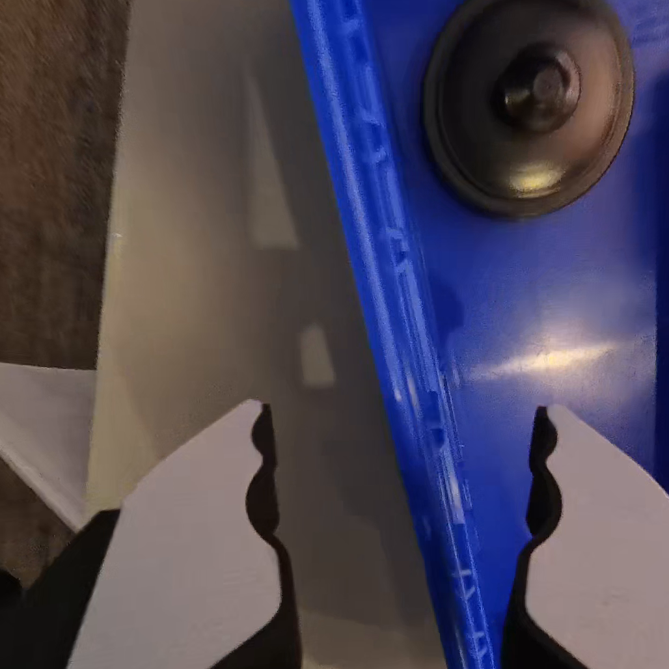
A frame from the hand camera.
The range from the camera to point (381, 487) is 0.22 metres.
The camera sees point (180, 12) at a depth of 0.20 metres.
Between point (180, 12) and point (550, 268), the distance is 0.15 metres.
Relative to the camera, point (227, 456) sits at a depth of 0.10 metres.
